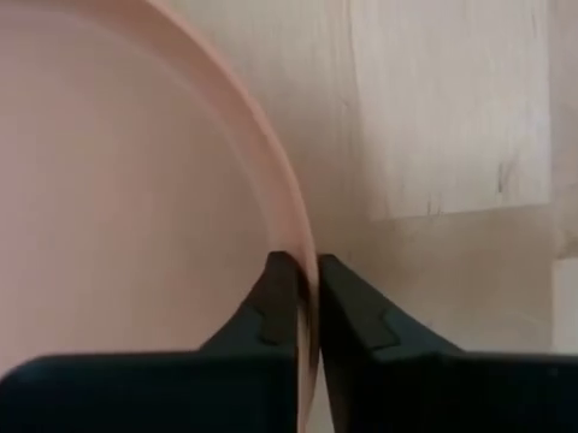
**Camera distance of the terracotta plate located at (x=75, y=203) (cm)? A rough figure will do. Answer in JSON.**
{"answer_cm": 11}

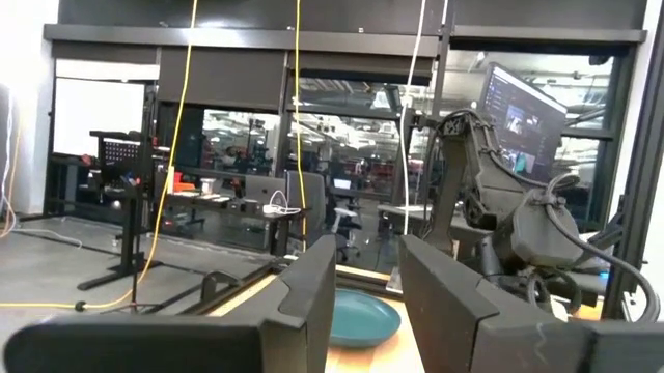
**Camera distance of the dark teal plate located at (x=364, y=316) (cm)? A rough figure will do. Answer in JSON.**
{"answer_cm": 63}

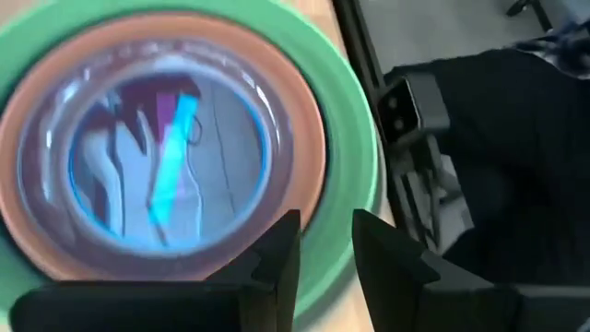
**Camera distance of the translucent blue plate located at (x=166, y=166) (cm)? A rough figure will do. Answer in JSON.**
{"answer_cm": 19}

